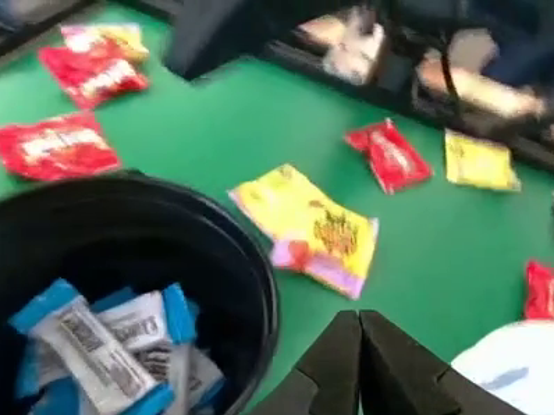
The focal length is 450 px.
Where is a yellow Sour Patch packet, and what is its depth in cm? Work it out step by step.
Position in the image: (476, 159)
Opposite edges: (446, 155), (510, 166)
Size in pixels = √((510 - 446)² + (166 - 155)²) = 65 px
Physical size ≈ 7.7 cm
Distance = focal length × physical size / size in pixels = 450 × 7.7 / 65 = 53.3 cm
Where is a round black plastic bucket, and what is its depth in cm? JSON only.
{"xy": [112, 231], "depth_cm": 24.8}
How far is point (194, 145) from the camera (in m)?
0.42
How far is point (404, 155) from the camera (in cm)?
48.2
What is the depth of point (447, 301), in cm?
38.5
